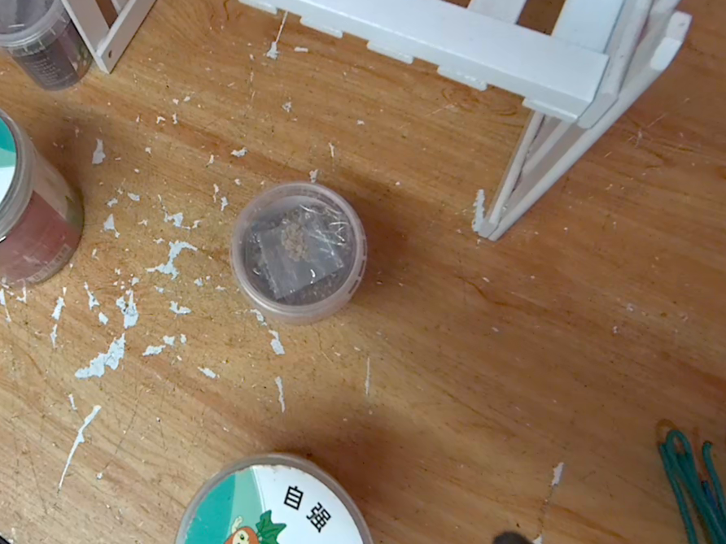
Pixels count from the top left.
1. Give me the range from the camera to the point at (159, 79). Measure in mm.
The camera is 372 mm from the point at (159, 79).
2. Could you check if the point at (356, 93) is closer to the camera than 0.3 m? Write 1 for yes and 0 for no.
0
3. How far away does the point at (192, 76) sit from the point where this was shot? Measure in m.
Its depth is about 0.37 m.
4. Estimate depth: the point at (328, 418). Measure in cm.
The depth is 32 cm.
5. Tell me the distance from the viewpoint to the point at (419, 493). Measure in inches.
Roughly 12 in.
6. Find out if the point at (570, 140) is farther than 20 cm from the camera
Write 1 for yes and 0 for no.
1
